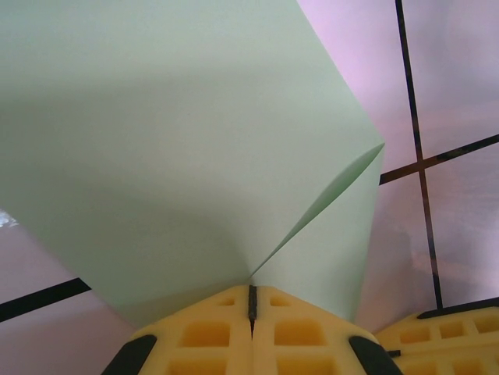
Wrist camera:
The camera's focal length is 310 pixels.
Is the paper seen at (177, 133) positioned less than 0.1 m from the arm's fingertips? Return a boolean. true
